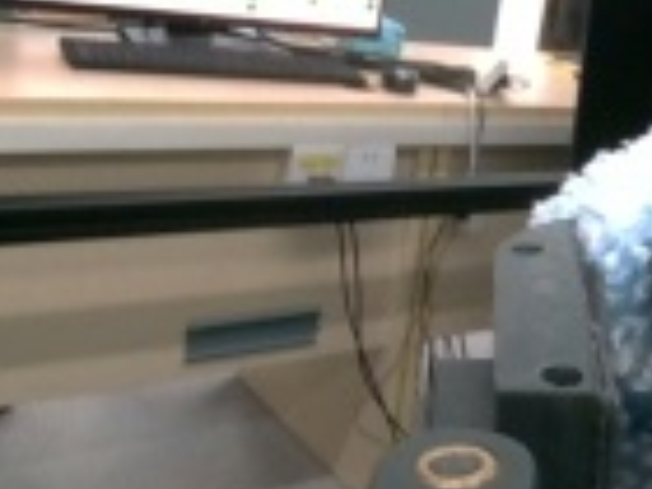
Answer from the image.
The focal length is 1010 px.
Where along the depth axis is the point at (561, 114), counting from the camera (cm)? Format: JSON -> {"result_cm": 168.5}
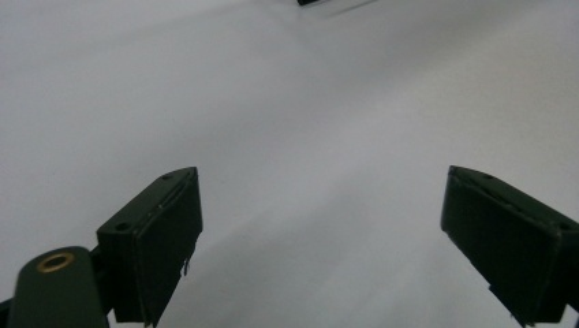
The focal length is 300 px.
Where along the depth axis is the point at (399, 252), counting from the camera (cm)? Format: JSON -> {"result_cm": 13.2}
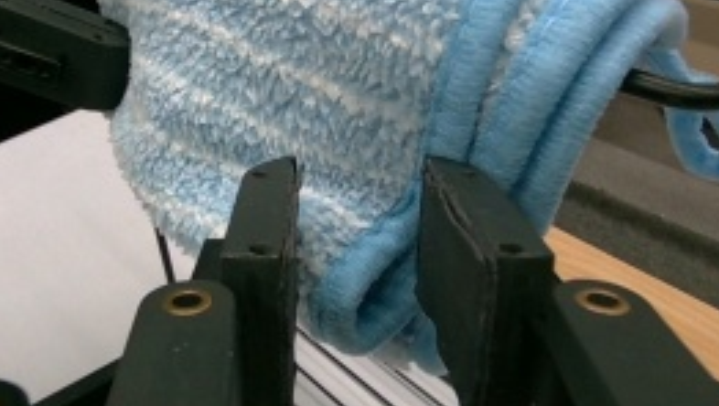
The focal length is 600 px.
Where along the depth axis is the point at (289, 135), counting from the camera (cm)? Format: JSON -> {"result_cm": 14.1}
